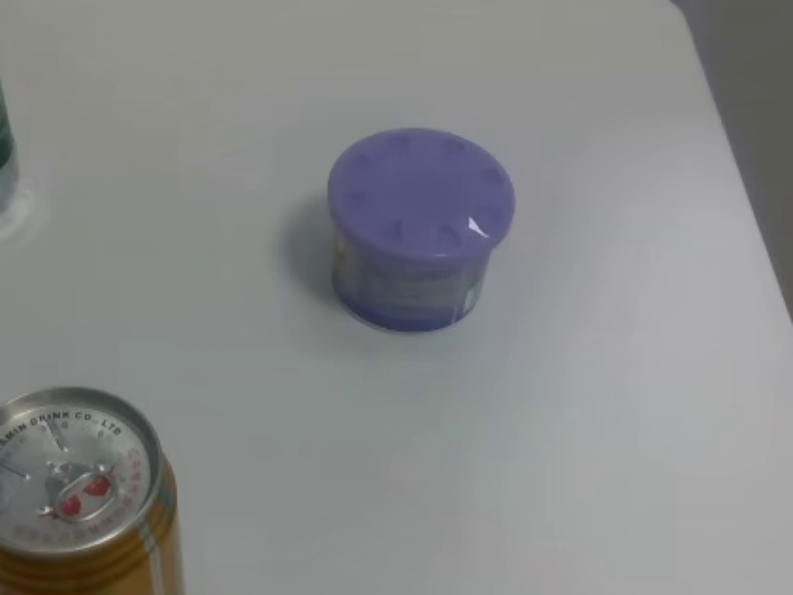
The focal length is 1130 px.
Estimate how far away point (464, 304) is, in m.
0.479
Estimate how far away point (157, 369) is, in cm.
46.8
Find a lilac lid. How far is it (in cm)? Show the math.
Location: (419, 196)
Opposite edges: (328, 197), (513, 197)
Size in the image = 513 − 328 = 185 px
Real size ≈ 7.5 cm
Depth = focal length × real size ÷ size in the image = 1130 × 7.5 ÷ 185 = 45.8 cm
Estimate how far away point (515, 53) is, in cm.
61.0
